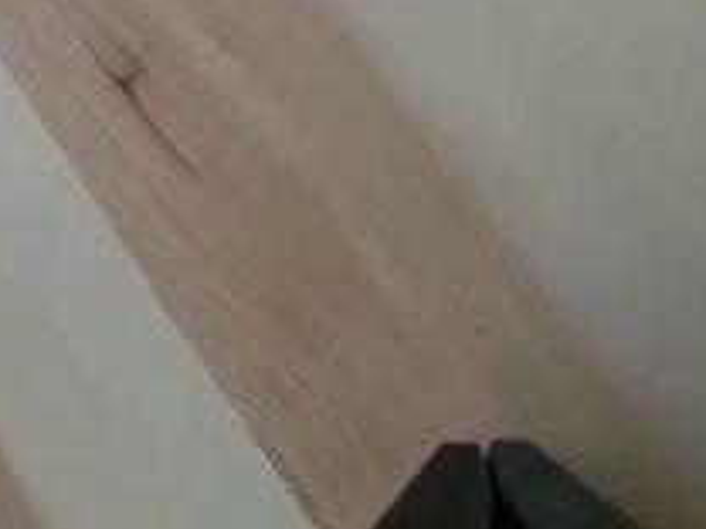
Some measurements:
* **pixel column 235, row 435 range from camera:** 129 mm
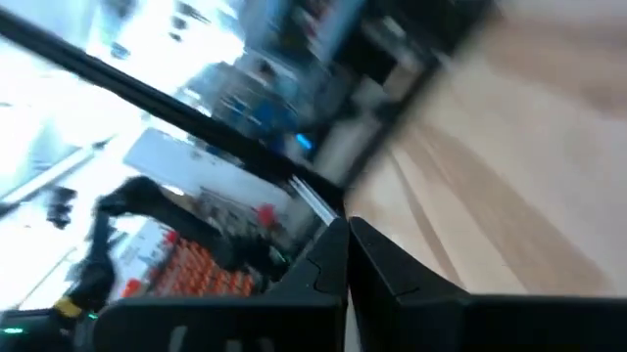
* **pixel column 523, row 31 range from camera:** 390 mm
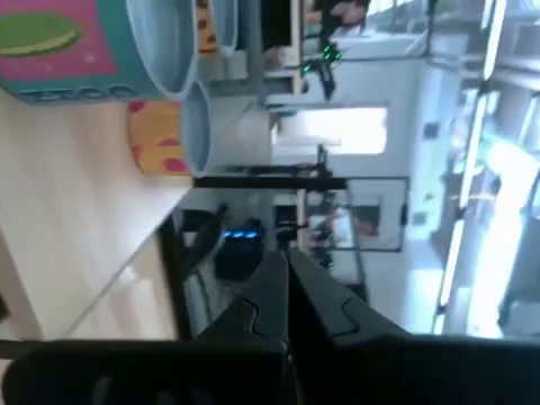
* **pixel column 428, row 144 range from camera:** 3138 mm
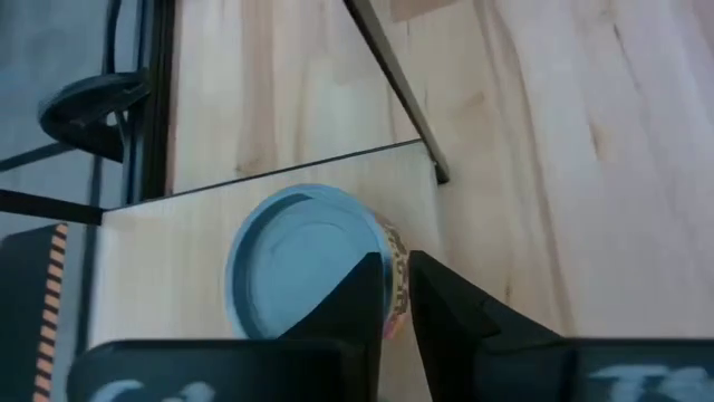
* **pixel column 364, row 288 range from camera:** 78 mm
